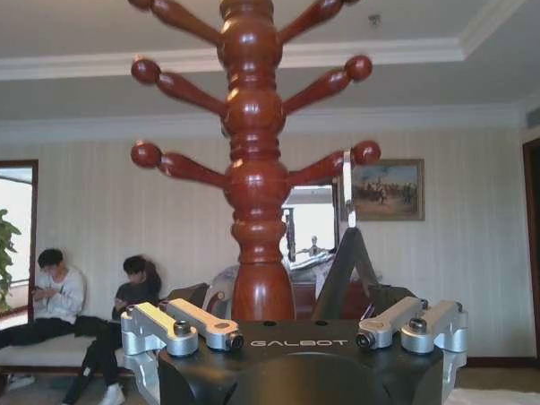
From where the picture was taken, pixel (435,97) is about 323.0 centimeters away.
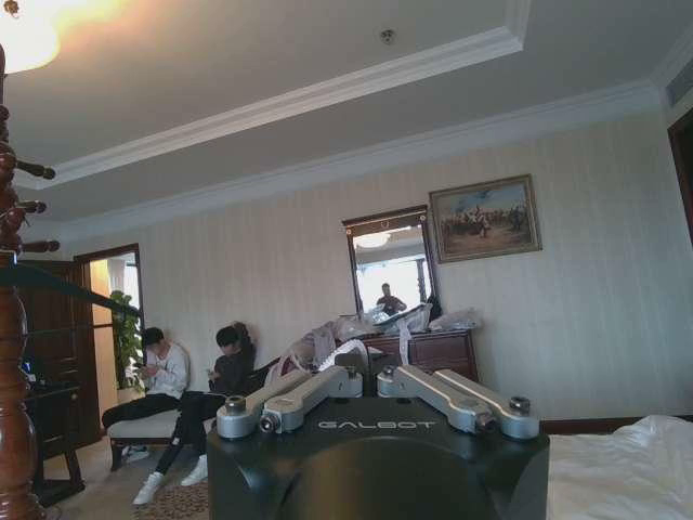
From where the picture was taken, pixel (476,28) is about 244.4 centimeters away.
